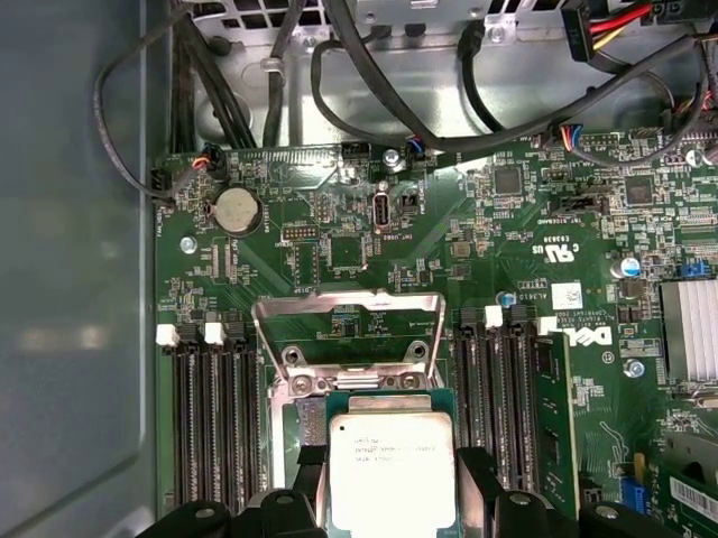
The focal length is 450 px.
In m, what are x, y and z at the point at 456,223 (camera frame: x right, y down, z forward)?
(0.043, -0.023, 0.199)

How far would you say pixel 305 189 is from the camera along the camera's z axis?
0.203 metres

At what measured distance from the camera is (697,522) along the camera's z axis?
14.8cm

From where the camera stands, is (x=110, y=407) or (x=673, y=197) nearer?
(x=110, y=407)

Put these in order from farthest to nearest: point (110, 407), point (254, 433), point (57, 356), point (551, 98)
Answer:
point (551, 98) > point (254, 433) > point (110, 407) > point (57, 356)

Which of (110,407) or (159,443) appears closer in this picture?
(110,407)

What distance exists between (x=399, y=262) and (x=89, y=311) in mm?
124

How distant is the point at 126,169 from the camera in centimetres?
17.6

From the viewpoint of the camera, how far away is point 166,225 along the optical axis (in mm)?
205

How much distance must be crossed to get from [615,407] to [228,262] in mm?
182

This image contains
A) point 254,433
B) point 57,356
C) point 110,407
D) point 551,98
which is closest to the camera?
point 57,356

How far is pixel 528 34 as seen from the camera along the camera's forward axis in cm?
22.0

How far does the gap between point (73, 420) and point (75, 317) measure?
1.38 inches

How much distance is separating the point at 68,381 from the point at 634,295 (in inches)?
8.75

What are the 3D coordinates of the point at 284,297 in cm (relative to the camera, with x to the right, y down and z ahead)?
(-3.4, 1.0, 20.0)

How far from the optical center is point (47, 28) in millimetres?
145

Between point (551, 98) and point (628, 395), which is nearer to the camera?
point (628, 395)

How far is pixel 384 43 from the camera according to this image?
0.222 metres

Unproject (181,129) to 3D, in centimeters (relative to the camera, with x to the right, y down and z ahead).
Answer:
(-9.0, -7.4, 22.3)

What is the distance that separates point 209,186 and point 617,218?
18.6 cm

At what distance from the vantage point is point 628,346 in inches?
7.55

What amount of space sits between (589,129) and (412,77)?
8.8 cm

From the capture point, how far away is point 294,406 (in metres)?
0.194
